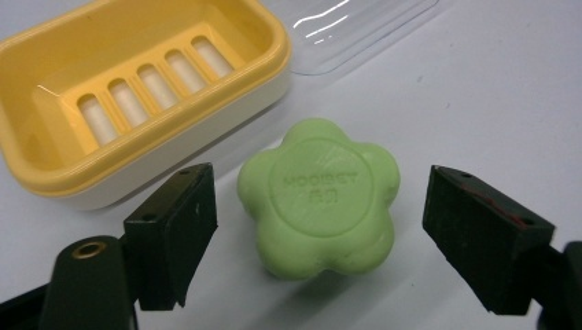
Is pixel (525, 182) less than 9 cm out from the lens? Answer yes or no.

No.

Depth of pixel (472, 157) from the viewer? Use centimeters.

20.9

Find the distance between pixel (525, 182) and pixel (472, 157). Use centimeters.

3.7

